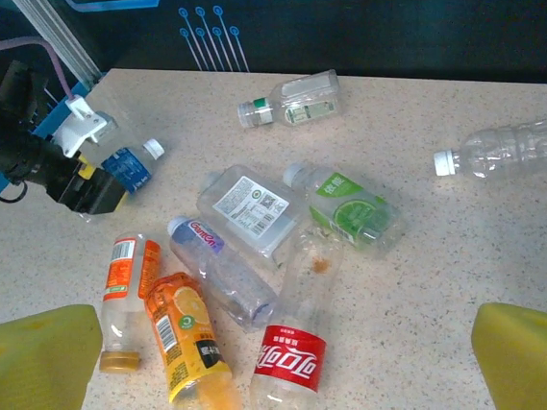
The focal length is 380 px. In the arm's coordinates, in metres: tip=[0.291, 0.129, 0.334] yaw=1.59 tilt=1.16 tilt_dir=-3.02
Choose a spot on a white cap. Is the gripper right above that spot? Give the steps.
White cap: at (443, 159)
Going straight down, the gripper lands: below the picture
Error right in the picture ≈ 0.135 m
Error up in the picture ≈ 0.279 m
Picture right, in the arm's axes = (cos(yaw), sin(yaw)) = (cos(1.59), sin(1.59)) = (-0.019, 1.000)
Picture up, in the arm's axes = (-sin(yaw), cos(yaw)) = (-1.000, -0.019)
Move = error right · picture right + error up · picture up = 0.135 · (-0.019, 1.000) + 0.279 · (-1.000, -0.019) = (-0.282, 0.130) m
Target = tip + move = (0.291, 0.129) + (-0.282, 0.130) = (0.009, 0.259) m
Distance to move = √((-0.282)² + 0.130²) = 0.311 m
Lined up (within 0.02 m)? 0.311 ≥ 0.02, so no
